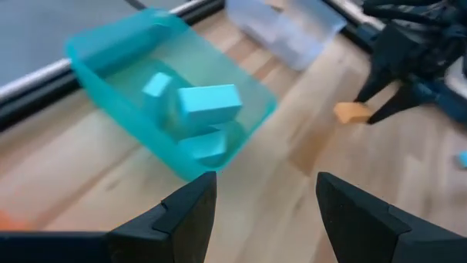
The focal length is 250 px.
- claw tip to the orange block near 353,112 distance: 268 millimetres
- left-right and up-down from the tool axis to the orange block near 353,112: right by 131 millimetres, then down by 24 millimetres
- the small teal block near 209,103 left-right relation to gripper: left
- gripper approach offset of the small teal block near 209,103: 151 millimetres
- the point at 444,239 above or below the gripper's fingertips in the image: below
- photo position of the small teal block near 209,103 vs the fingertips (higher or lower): higher
